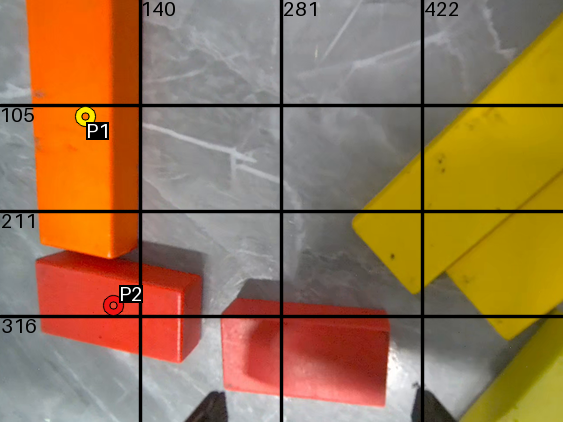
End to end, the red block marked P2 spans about 6.2 centimeters.
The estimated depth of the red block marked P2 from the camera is 11.0 centimeters.
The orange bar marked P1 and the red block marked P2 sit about 6.2 centimeters from each other.
